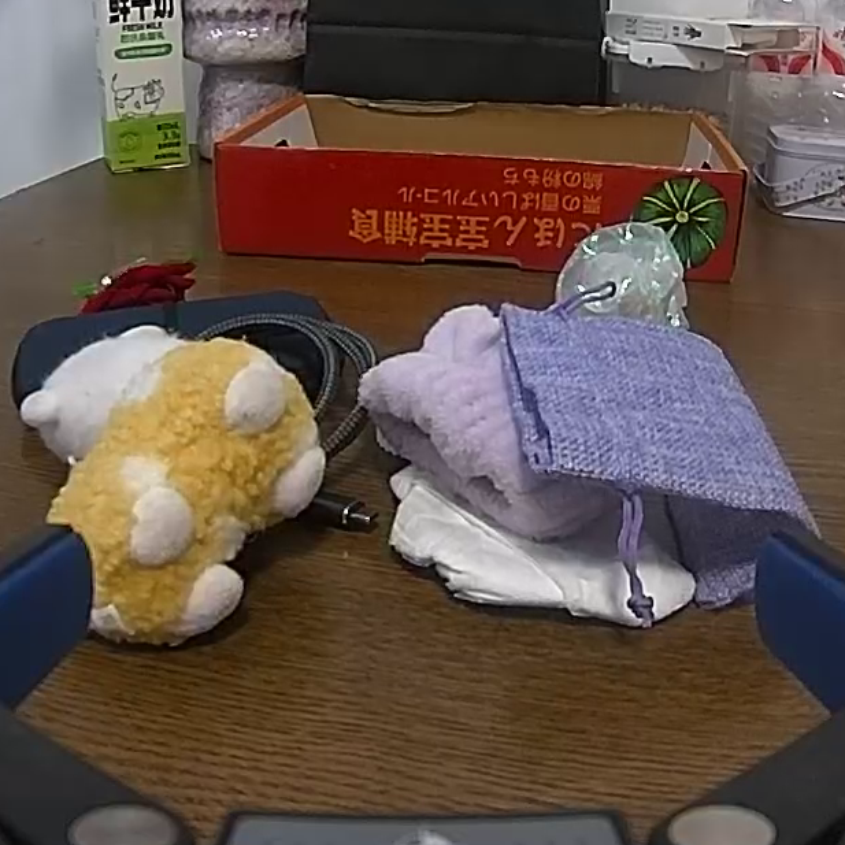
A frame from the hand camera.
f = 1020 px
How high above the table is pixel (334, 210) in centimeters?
Its height is 3.6 centimeters.
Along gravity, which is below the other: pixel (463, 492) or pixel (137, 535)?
It's pixel (463, 492).
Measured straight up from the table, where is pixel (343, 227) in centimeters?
It's 2.5 centimeters up.
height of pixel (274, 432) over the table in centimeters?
It's 5.5 centimeters up.
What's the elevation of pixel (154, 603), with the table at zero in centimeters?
Its height is 2.4 centimeters.
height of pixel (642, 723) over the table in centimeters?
It's 0.0 centimeters up.
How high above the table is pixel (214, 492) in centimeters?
It's 4.5 centimeters up.
